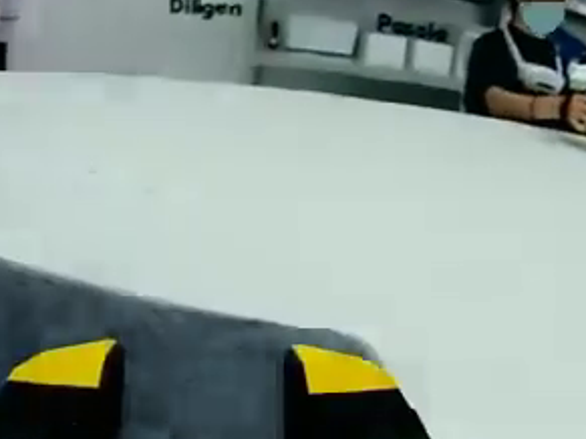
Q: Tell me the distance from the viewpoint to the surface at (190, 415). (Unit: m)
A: 0.18
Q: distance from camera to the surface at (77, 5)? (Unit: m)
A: 2.13
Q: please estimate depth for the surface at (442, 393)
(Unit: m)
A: 0.22
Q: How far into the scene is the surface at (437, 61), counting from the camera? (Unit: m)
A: 2.10
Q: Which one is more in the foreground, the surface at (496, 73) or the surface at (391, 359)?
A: surface at (391, 359)
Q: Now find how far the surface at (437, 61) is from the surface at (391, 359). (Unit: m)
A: 2.19
